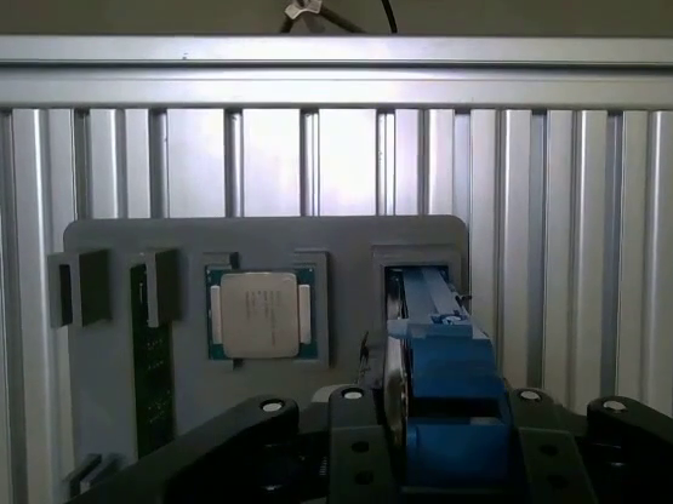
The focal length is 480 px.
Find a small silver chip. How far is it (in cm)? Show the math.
Pixel: (260, 301)
Opposite edges: (259, 273), (259, 358)
Size in pixels = 358 - 273 = 85 px
True size ≈ 4.2 cm
Distance from the camera = focal length × true size / size in pixels = 480 × 4.2 / 85 = 23.7 cm
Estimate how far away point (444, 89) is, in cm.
24.5
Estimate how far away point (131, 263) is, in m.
0.215
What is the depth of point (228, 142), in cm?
24.7
